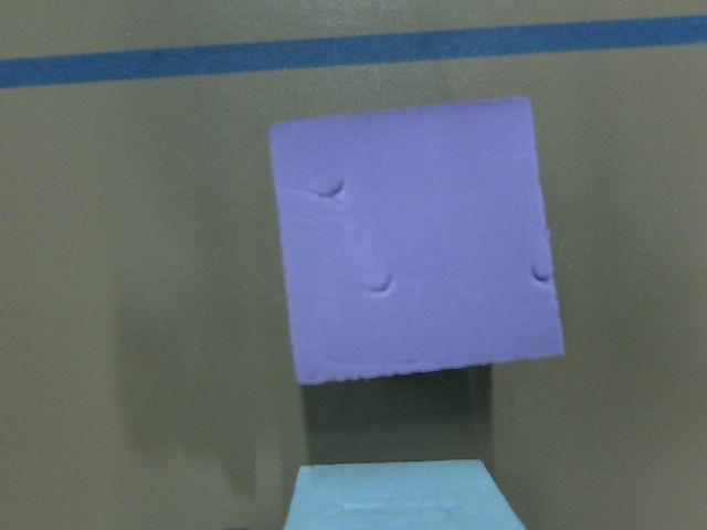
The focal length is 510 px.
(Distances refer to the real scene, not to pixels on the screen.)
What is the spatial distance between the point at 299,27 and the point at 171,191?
0.239ft

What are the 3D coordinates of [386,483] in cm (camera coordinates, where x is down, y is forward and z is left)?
(6.9, 15.9, -1.0)

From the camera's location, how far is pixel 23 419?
17.5 centimetres

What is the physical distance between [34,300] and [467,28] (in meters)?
0.178

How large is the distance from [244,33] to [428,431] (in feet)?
0.500

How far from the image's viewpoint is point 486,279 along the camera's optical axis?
0.116 m

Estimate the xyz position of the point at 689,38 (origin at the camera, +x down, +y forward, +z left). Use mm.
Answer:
(-79, 178, -118)

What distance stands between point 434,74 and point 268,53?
0.058 metres

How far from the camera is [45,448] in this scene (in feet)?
0.574

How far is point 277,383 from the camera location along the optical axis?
0.175 metres

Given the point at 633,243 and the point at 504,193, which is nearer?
the point at 504,193

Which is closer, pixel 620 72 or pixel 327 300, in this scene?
pixel 327 300

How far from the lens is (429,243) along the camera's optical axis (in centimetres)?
11.6

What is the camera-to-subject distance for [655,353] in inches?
6.92

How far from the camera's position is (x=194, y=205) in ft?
0.580

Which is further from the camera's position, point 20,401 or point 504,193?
point 20,401

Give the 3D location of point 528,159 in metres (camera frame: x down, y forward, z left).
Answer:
(-0.024, 0.117, -0.040)

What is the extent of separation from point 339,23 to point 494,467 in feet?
0.535

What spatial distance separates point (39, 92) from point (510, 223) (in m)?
0.166

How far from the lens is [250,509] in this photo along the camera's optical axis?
0.573 ft

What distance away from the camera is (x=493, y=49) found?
17.8cm
